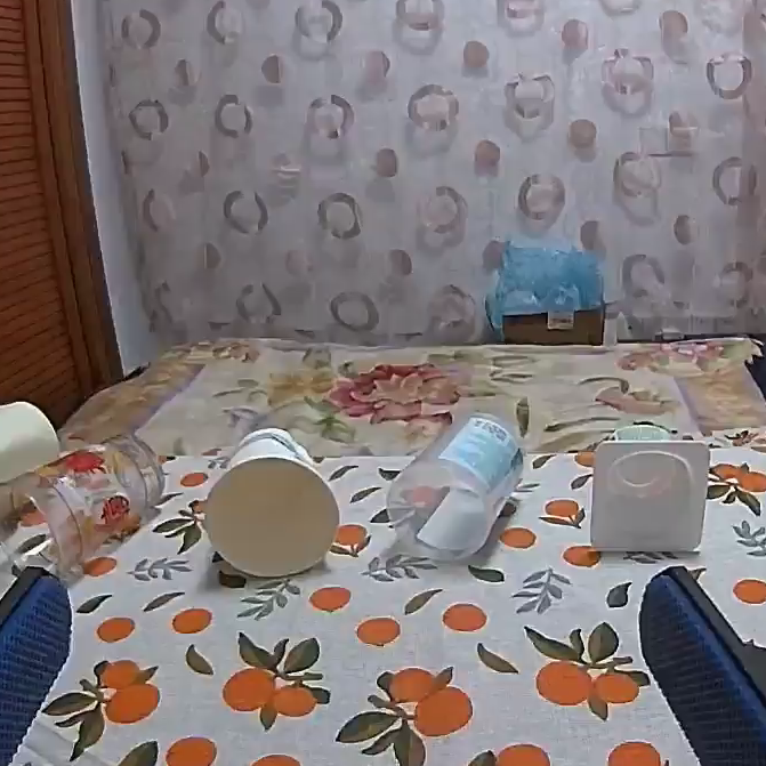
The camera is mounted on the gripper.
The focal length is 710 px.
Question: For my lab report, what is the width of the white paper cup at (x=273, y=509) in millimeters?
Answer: Somewhere near 70 millimeters.

